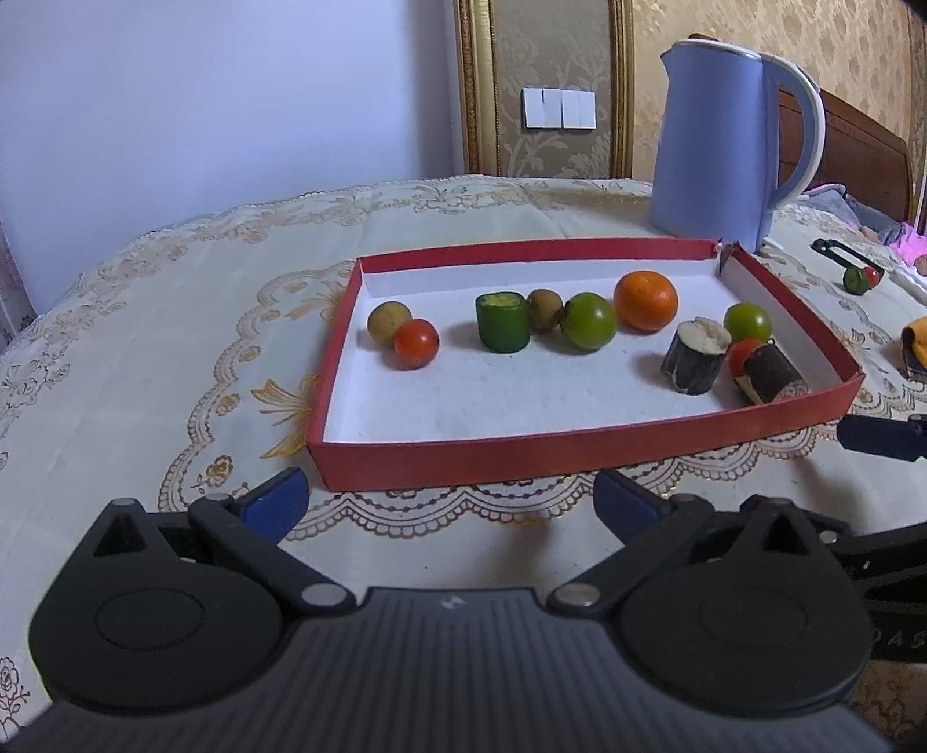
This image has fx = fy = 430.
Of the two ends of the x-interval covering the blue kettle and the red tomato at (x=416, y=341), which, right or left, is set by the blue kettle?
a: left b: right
b
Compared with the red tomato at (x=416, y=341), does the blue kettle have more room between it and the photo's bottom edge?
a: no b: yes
b
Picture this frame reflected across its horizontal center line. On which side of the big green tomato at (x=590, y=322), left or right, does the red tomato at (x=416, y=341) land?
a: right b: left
b
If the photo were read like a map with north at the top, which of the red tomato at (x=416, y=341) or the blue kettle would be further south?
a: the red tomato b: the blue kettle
a
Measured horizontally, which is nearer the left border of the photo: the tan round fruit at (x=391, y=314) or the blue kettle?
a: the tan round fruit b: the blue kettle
a
